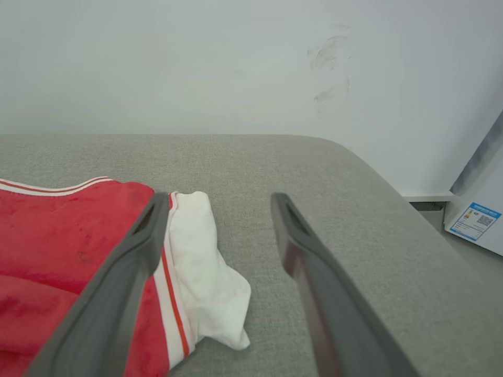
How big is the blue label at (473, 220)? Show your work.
Real size ~ 11.3 cm
Opposite edges: (458, 236), (487, 207)
Size in pixels = sqrt((487 - 458)**2 + (236 - 207)**2) = 41 px
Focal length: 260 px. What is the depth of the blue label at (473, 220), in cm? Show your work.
Depth = focal length * real size / size in pixels = 260 * 11.3 / 41 = 71.7 cm
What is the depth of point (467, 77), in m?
0.591
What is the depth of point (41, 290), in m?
0.161
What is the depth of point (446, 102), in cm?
62.4
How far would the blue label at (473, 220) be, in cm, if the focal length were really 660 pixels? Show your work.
Depth = focal length * real size / size in pixels = 660 * 11.3 / 41 = 181.9 cm
